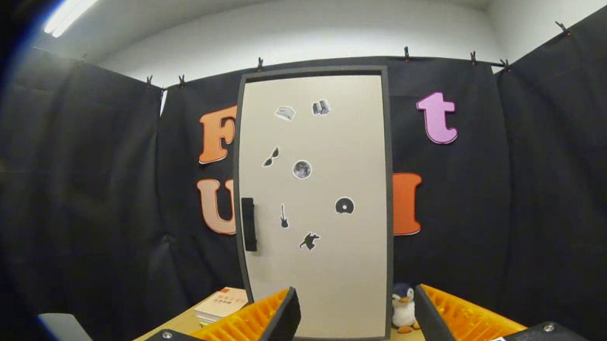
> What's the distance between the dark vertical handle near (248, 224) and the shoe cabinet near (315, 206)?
about 14.2 cm
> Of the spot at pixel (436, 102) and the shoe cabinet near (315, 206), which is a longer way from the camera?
the spot at pixel (436, 102)
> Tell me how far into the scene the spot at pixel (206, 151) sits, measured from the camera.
about 121.5 cm
